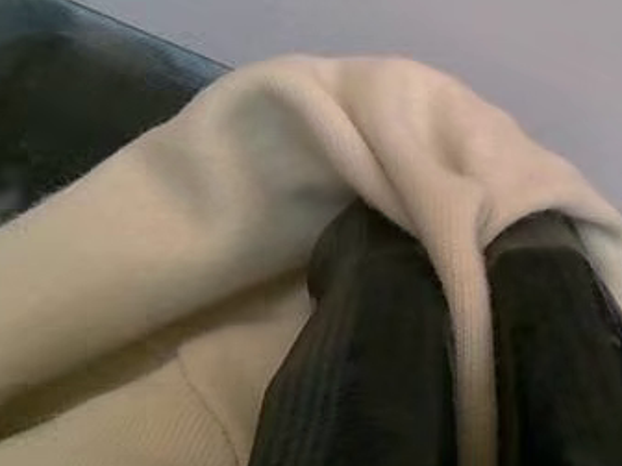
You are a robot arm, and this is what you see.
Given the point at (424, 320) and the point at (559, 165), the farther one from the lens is the point at (559, 165).
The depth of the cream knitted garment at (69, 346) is 9 centimeters.
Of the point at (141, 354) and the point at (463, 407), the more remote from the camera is the point at (141, 354).
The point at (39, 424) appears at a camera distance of 9 centimeters.
